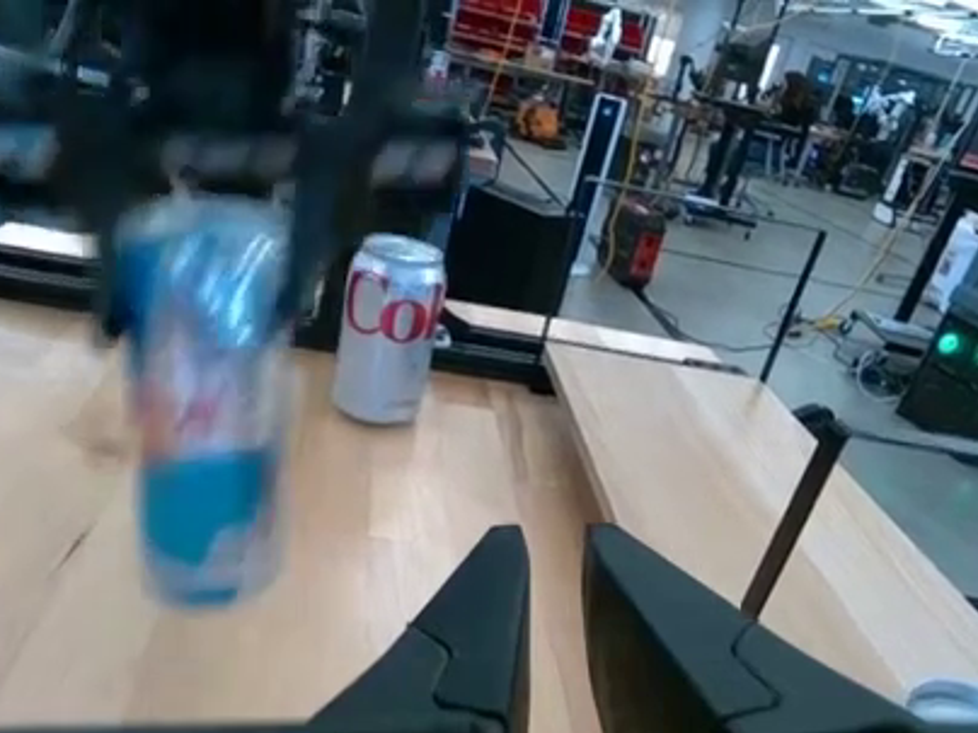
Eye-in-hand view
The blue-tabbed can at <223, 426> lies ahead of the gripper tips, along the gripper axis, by 14 cm.
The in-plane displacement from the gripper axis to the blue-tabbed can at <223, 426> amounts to 9 cm to the left and 3 cm down.
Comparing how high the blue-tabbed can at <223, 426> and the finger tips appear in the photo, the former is higher.
